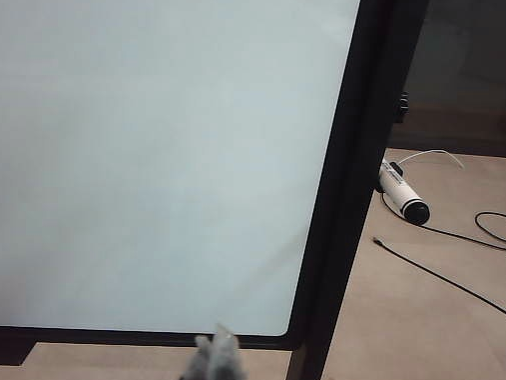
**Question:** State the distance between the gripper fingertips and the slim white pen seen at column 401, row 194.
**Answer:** 21.6 centimeters

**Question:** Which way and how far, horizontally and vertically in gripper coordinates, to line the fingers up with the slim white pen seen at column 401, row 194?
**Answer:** right 9.7 centimeters and down 7.6 centimeters

